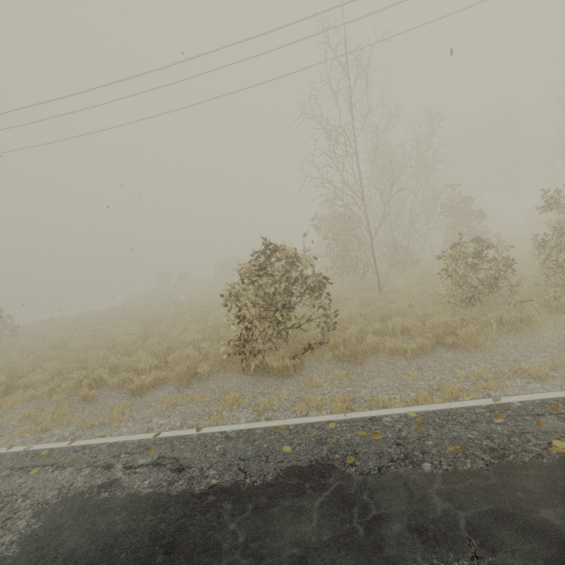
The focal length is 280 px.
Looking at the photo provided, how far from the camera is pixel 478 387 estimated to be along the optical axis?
4.87m

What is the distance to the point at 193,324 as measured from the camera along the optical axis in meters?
13.3

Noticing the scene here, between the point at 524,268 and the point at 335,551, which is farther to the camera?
the point at 524,268

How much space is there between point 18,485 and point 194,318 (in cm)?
1064

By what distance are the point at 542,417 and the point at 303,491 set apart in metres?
3.27

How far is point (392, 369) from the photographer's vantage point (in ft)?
19.9

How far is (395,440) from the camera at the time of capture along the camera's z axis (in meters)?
3.77

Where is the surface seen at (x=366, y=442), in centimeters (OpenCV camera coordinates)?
(114, 216, 382)

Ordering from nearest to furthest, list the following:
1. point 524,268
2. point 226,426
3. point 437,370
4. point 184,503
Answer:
point 184,503 < point 226,426 < point 437,370 < point 524,268

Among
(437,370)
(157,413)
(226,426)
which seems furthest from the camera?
(157,413)

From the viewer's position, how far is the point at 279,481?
3418mm

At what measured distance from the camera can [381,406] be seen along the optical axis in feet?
15.5

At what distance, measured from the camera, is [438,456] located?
11.0 feet

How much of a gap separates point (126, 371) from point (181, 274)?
98.0 feet

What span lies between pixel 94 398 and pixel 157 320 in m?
7.86

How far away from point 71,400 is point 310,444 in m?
7.17

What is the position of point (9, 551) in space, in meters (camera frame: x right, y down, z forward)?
(-3.03, 2.98, 3.13)

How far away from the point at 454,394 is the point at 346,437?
2.08m

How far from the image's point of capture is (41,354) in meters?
12.0

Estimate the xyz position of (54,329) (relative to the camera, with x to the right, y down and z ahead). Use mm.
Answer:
(-15853, 3281, 19625)

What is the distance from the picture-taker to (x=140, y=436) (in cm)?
504

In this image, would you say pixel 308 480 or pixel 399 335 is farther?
pixel 399 335

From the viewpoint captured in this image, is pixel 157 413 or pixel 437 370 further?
pixel 157 413
